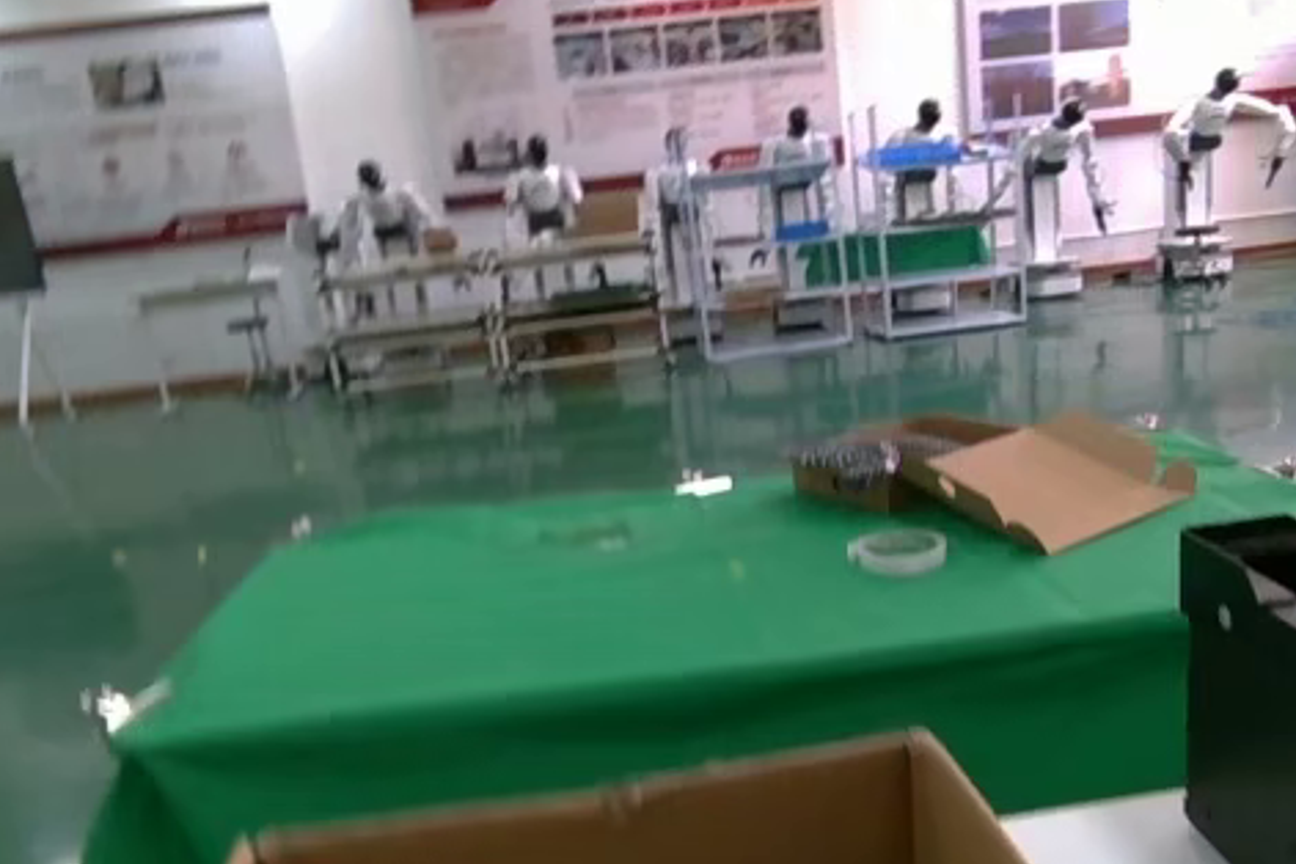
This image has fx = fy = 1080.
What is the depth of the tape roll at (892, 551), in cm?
104.7
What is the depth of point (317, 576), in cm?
121.0
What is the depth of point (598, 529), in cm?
127.7
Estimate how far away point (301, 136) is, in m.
6.748
